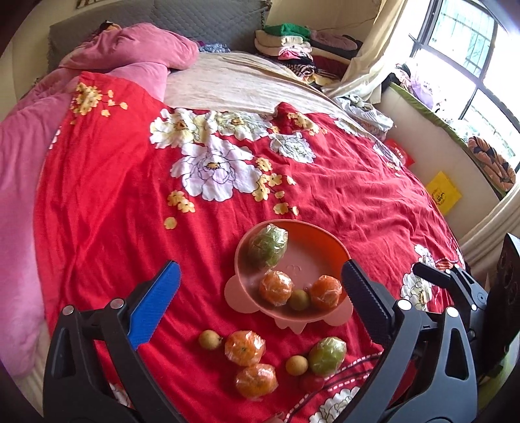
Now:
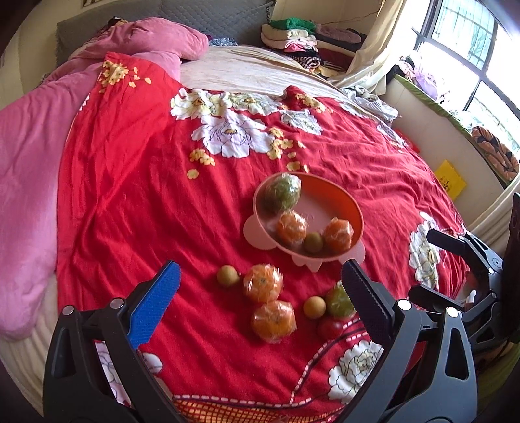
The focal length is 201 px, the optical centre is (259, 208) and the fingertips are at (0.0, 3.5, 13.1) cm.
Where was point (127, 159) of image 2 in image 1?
[102, 202]
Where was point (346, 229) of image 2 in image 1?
[334, 289]
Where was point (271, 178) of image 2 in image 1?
[255, 229]
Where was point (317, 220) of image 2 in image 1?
[304, 272]
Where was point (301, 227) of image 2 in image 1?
[286, 290]
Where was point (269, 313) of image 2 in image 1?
[250, 378]
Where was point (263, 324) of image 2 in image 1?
[244, 387]
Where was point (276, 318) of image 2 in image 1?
[257, 383]
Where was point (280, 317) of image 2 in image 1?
[261, 381]
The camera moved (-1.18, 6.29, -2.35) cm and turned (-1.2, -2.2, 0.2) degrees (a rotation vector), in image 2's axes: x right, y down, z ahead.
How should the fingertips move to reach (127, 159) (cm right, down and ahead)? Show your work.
Match in image 1: (102, 202)
Lens distortion: too large to triangulate
Estimated depth ~ 25.4 cm
Right of the camera ~ -20.5 cm
Down from the camera ~ -7.5 cm
From the fingertips = (right, down, depth) - fingertips = (-20.5, -7.5, 25.4) - (0.0, 3.5, 13.1) = (-20.5, -11.0, 12.3) cm
Would the fingertips close on that exact spot? no
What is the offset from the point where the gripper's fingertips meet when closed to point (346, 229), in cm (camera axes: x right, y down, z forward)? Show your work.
Match in image 1: (334, 289)
Lens distortion: too large to triangulate
Estimated depth ~ 22.7 cm
Right of the camera ~ 10.6 cm
Down from the camera ~ 2.6 cm
From the fingertips = (right, down, depth) - fingertips = (10.6, 2.6, 22.7) - (0.0, 3.5, 13.1) = (10.6, -0.9, 9.6) cm
Would the fingertips close on that exact spot? no
